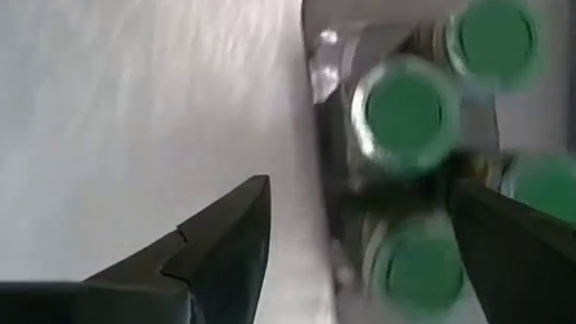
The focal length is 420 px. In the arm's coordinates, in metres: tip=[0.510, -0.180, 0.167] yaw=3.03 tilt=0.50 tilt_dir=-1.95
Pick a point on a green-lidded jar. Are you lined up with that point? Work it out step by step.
Green-lidded jar: pixel (549, 182)
Going straight down, the gripper lands at: (301, 183)
Error right in the picture ≈ 0.069 m
Error up in the picture ≈ 0.003 m
Picture right, in the arm's axes = (cos(yaw), sin(yaw)) = (cos(3.03), sin(3.03)) = (-0.994, 0.111)
Picture up, in the arm's axes = (-sin(yaw), cos(yaw)) = (-0.111, -0.994)
Move = error right * picture right + error up * picture up = 0.069 * (-0.994, 0.111) + 0.003 * (-0.111, -0.994) = (-0.069, 0.005) m
Target = tip + move = (0.510, -0.180) + (-0.069, 0.005) = (0.441, -0.175) m
Length of the move = sqrt((-0.069)^2 + 0.005^2) = 0.069 m
Lined up (within 0.02 m)? 0.069 >= 0.02, so no
